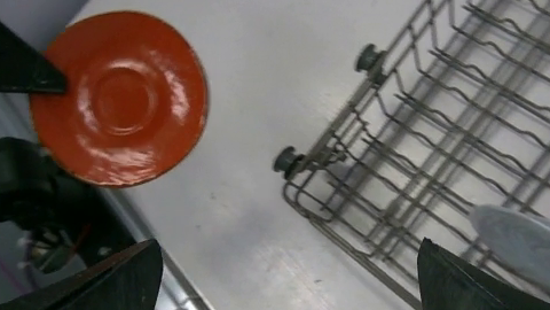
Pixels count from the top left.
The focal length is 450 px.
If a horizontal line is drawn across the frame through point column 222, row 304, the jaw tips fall above it.
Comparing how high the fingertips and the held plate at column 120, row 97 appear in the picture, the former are lower.
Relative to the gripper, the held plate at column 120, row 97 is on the left.
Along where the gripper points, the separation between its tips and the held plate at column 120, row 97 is 6.6 in.
